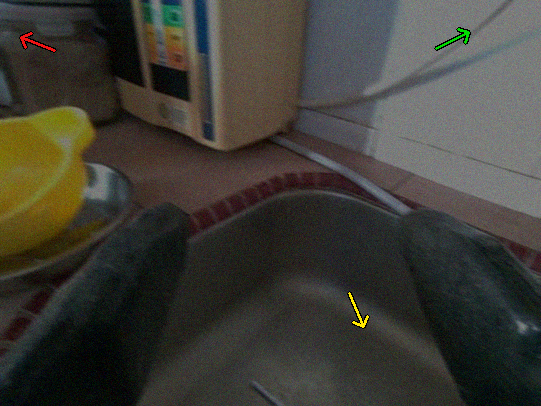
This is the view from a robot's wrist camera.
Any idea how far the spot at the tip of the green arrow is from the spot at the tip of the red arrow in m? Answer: 0.464 meters
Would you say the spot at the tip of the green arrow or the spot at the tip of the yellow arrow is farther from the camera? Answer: The spot at the tip of the yellow arrow
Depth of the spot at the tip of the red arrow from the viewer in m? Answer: 0.377 meters
